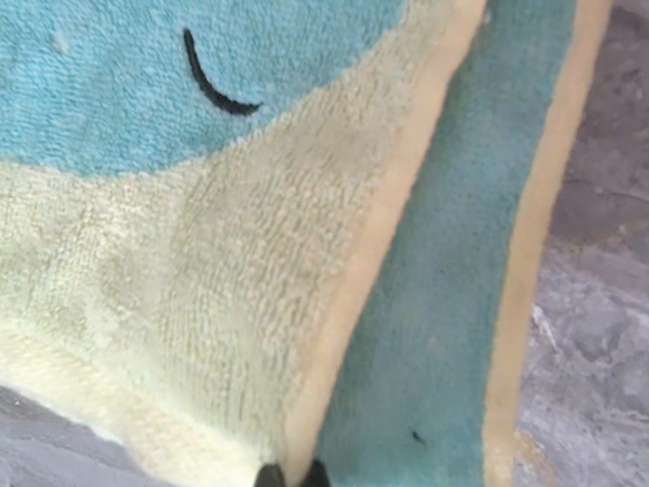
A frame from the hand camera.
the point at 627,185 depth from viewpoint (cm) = 11.6
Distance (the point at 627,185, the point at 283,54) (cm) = 7.7
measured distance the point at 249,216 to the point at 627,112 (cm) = 8.0
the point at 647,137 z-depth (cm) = 11.2
